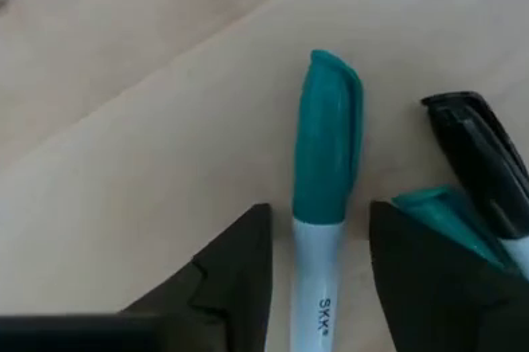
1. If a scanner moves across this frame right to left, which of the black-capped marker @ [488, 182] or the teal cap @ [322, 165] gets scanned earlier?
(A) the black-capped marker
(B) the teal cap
A
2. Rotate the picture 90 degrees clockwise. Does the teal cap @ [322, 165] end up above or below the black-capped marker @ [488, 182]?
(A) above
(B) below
A
